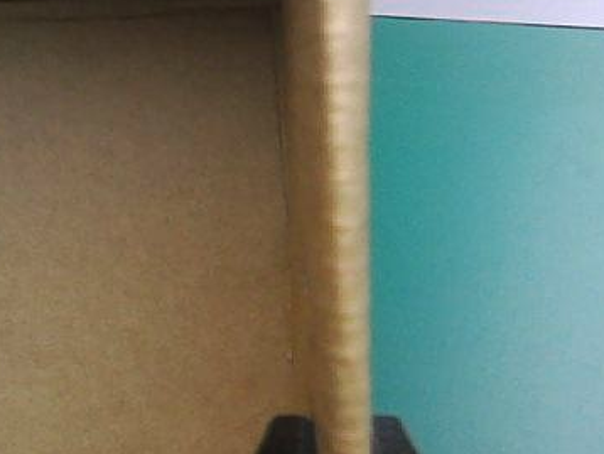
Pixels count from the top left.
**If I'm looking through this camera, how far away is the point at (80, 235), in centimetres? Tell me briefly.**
From where the picture was taken, the point at (80, 235) is about 18.2 cm away.

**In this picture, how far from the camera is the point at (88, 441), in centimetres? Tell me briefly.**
In camera coordinates, the point at (88, 441) has a depth of 18.5 cm.

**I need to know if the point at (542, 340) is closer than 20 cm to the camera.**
No

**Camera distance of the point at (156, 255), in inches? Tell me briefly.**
The point at (156, 255) is at a depth of 7.2 in.

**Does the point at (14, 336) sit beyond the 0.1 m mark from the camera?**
Yes

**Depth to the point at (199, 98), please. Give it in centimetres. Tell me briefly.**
The range from the camera to the point at (199, 98) is 18.2 cm.

